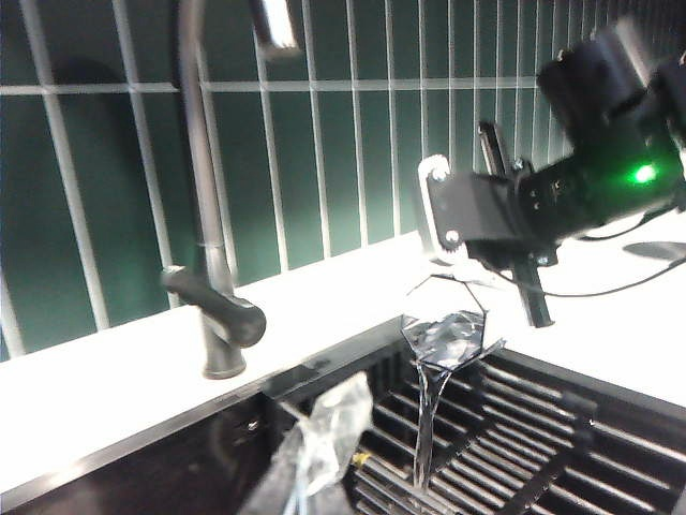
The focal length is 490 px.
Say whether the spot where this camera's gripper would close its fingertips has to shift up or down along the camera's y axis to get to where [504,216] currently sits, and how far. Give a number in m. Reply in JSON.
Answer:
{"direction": "up", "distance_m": 0.069}

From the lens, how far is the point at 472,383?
531mm

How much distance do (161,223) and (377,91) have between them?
0.37 metres

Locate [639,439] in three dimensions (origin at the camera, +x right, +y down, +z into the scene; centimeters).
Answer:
(24.4, 15.4, 41.6)

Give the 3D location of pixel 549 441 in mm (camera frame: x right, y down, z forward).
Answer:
(190, 176, 473)

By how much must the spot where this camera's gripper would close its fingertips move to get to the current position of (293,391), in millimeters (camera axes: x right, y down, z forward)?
(-48, 90, 376)

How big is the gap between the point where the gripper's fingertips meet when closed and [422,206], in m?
0.26

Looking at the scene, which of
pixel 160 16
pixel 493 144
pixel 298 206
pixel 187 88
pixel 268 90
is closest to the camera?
pixel 493 144

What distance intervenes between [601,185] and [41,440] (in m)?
0.49

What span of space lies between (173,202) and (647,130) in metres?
0.44

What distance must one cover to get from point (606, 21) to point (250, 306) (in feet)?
4.01

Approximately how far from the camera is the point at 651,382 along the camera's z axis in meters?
0.47

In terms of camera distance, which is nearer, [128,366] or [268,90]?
[128,366]

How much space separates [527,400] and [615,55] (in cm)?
32.2

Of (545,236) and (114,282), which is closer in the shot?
(545,236)

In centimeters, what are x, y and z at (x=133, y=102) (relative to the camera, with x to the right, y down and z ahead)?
(-21.7, -15.5, 48.4)

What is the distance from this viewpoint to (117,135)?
479mm

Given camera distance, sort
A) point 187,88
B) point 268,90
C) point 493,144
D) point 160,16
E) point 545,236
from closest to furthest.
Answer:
point 545,236 < point 493,144 < point 187,88 < point 160,16 < point 268,90

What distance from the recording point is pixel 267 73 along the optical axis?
1.925 ft

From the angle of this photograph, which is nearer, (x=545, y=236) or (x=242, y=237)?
(x=545, y=236)

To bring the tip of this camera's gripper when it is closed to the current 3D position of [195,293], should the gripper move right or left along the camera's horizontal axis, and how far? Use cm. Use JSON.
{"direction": "left", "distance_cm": 12.3}

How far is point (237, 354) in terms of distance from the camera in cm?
51.3

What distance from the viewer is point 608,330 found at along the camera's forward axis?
1.888 feet

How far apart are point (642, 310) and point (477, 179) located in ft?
1.34

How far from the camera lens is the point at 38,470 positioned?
0.38 m

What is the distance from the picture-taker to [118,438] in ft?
1.37

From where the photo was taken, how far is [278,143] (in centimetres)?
61.3
